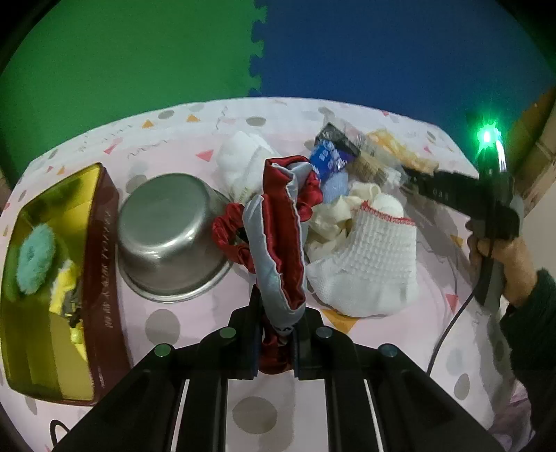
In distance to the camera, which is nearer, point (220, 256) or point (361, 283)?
point (361, 283)

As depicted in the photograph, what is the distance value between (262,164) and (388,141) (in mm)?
208

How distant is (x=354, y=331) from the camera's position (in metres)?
0.157

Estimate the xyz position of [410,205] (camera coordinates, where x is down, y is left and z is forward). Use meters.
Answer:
(-0.041, -0.179, 0.244)

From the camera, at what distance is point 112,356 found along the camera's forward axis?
0.104 meters

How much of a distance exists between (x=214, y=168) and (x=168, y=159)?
72mm

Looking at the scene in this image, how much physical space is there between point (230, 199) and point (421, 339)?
237 millimetres

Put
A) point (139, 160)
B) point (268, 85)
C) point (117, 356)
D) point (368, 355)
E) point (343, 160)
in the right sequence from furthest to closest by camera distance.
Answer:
1. point (268, 85)
2. point (139, 160)
3. point (343, 160)
4. point (117, 356)
5. point (368, 355)

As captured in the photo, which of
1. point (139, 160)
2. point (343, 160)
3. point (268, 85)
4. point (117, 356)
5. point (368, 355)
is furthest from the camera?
point (268, 85)

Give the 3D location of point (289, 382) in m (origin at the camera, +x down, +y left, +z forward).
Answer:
(0.109, -0.010, 0.132)

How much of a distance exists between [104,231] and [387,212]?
0.242 m

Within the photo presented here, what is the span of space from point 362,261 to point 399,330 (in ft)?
0.292

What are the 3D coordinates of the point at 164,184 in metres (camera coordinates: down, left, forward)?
(-0.045, 0.099, 0.166)

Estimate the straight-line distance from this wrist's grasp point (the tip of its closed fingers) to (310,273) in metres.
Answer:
0.037

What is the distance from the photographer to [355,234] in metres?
0.140

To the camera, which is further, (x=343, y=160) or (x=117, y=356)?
(x=343, y=160)

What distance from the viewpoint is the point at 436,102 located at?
14.77 inches

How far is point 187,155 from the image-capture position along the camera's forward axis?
0.250 m

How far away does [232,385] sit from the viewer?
0.127 meters

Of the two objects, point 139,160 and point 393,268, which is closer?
point 393,268

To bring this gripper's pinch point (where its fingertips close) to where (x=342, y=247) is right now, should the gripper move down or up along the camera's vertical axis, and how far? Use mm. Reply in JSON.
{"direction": "up", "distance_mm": 27}

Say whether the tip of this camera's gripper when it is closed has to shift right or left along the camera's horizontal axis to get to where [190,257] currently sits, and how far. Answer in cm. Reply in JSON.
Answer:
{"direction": "left", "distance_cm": 6.4}

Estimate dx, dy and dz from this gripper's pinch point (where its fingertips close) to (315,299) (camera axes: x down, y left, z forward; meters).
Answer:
(0.018, -0.032, 0.040)

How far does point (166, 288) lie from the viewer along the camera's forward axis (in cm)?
15.3

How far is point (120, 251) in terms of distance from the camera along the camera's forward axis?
0.144 metres

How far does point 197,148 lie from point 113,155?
14.9 cm

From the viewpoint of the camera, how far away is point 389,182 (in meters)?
0.201
